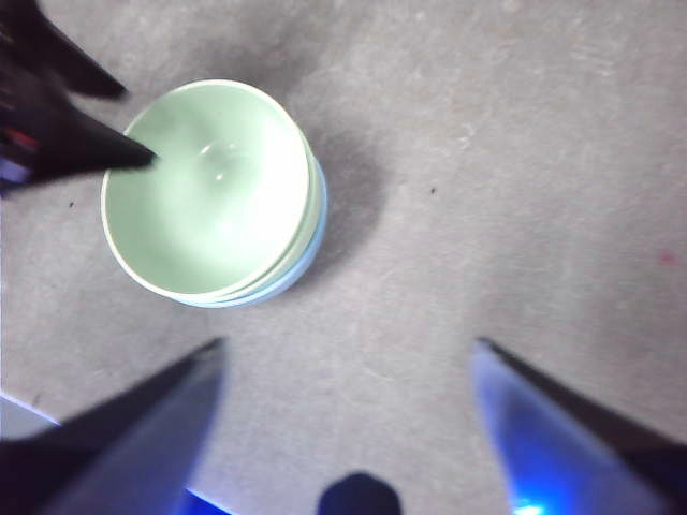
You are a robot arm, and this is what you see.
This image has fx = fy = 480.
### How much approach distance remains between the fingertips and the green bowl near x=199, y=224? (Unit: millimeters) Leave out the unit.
224

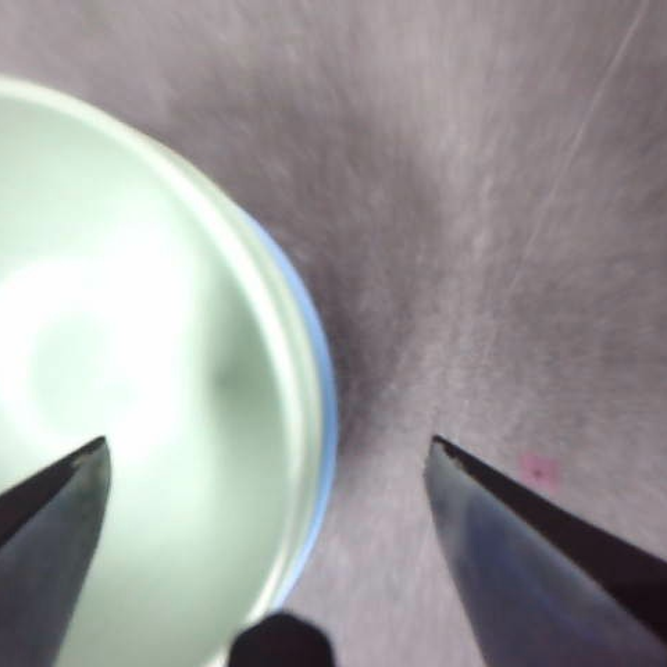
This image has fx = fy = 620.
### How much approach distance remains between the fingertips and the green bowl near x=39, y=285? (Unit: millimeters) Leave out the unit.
76

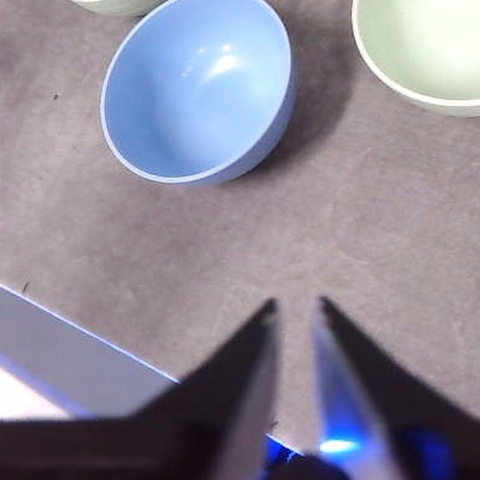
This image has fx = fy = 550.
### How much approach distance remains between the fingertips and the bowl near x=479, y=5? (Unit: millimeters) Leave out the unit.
265

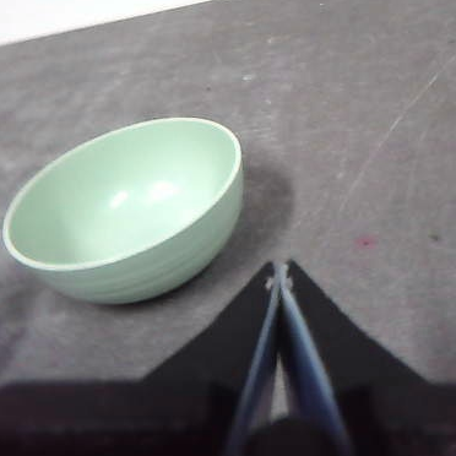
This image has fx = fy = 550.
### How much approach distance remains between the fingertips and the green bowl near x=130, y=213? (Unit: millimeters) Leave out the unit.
217

